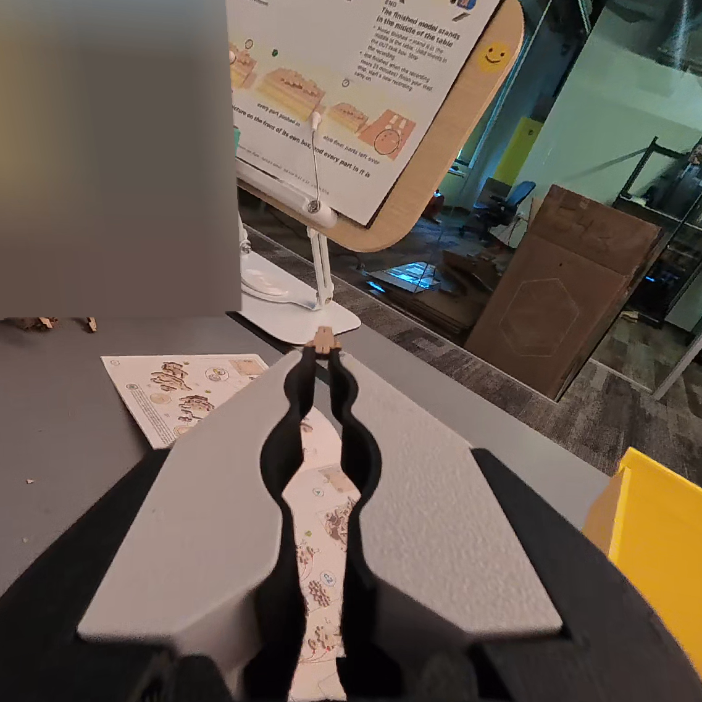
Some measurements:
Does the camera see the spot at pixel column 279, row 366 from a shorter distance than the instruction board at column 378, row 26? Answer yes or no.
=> yes
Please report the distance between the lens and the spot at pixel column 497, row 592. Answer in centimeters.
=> 6.7 cm
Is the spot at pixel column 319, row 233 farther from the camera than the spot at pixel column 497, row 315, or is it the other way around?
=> the spot at pixel column 497, row 315
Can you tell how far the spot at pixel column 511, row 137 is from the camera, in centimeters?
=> 482.9 cm
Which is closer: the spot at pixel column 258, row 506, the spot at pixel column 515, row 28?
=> the spot at pixel column 258, row 506
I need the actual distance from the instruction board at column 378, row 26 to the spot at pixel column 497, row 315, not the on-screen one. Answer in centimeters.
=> 247.6 cm
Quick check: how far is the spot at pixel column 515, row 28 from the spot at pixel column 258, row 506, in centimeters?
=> 46.4 cm
